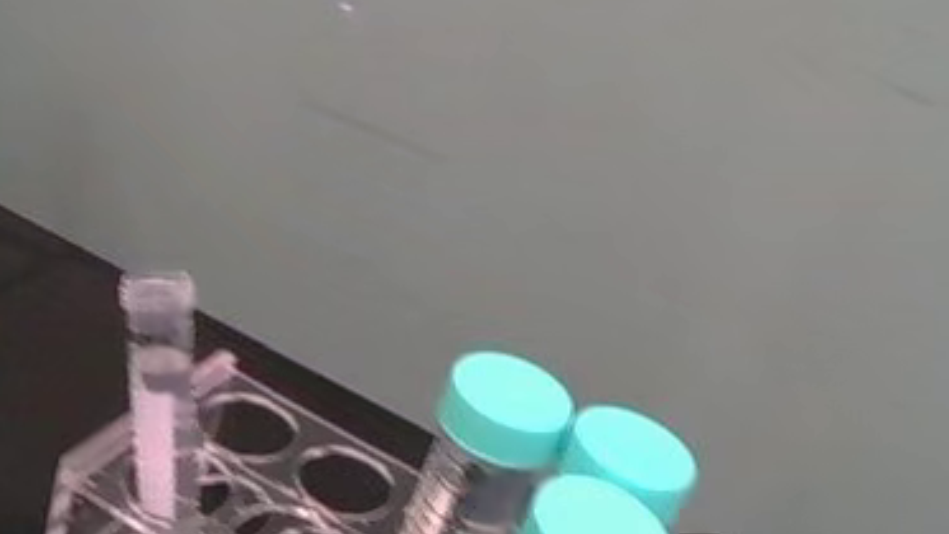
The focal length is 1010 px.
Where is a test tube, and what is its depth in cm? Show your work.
Position in the image: (161, 301)
Edges: (156, 272), (169, 523)
Size in pixels = sqrt((169 - 156)^2 + (523 - 272)^2) = 251 px
True size: about 7.0 cm
Depth = focal length * true size / size in pixels = 1010 * 7.0 / 251 = 28.2 cm
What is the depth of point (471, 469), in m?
0.259
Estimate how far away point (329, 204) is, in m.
0.835
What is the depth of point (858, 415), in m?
0.718
